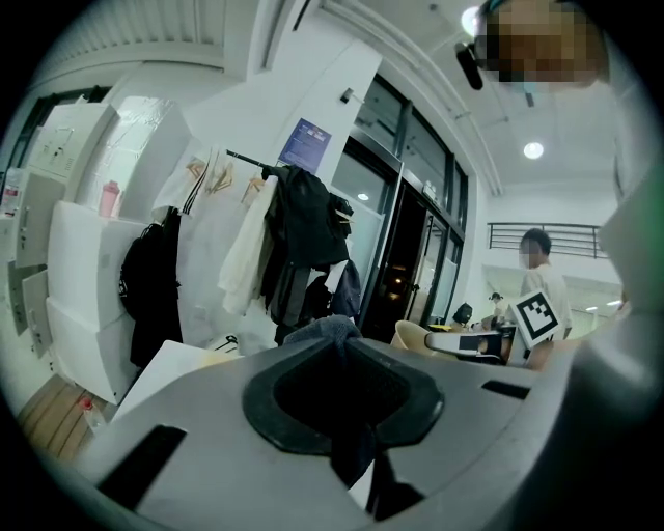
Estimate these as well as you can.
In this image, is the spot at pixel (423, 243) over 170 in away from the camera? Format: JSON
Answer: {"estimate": false}
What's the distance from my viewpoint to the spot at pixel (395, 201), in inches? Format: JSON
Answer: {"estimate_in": 72.6}
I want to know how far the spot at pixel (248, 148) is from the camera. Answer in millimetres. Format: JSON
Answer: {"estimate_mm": 850}
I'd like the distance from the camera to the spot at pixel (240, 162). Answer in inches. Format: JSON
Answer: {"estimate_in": 28.6}
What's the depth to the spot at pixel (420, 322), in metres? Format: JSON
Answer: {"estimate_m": 2.542}
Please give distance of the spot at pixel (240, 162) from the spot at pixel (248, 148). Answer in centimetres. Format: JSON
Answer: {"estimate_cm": 24.2}
